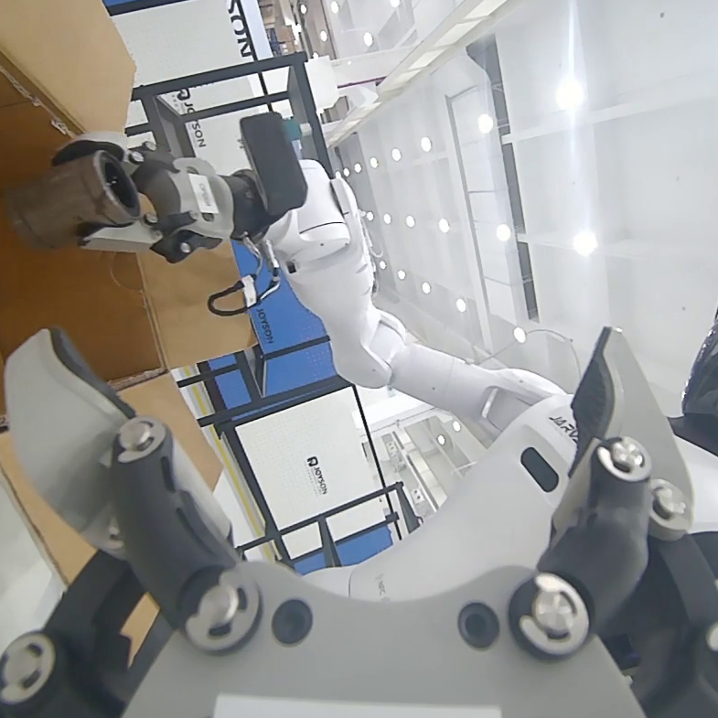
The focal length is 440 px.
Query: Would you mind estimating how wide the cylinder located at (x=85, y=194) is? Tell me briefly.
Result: The real width of the cylinder located at (x=85, y=194) is roughly 2.0 inches.
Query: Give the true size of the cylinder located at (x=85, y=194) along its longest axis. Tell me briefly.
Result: Tip to tip, the cylinder located at (x=85, y=194) measures about 3.3 inches.
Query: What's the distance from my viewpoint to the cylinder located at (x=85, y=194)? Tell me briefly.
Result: The cylinder located at (x=85, y=194) has a depth from the camera of 11.3 inches.
